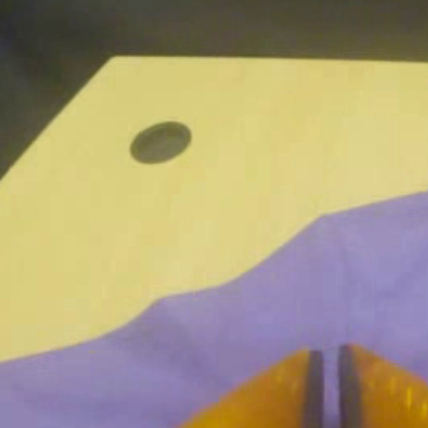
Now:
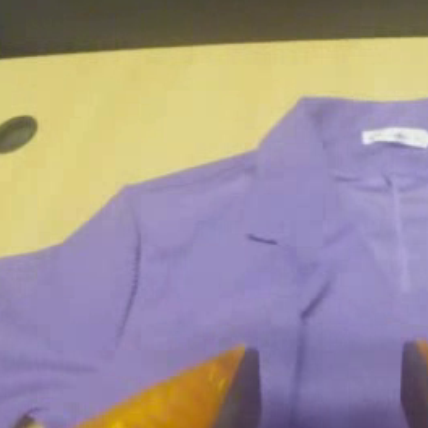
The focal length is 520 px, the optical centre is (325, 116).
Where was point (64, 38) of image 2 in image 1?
[213, 40]
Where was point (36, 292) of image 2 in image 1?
[215, 337]
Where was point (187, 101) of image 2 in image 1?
[369, 120]
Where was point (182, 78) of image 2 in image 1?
[358, 94]
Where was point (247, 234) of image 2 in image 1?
out of view
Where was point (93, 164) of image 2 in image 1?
[267, 185]
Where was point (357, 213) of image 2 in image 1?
out of view
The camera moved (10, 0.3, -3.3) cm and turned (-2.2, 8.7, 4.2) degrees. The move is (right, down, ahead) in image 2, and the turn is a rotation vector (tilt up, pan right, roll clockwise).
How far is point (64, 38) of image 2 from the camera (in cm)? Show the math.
In image 1: (213, 40)
Lens distortion: too large to triangulate
Estimated depth: about 56.5 cm
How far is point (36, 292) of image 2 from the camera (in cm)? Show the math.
In image 1: (215, 337)
Lens distortion: too large to triangulate
Estimated depth: about 28.7 cm
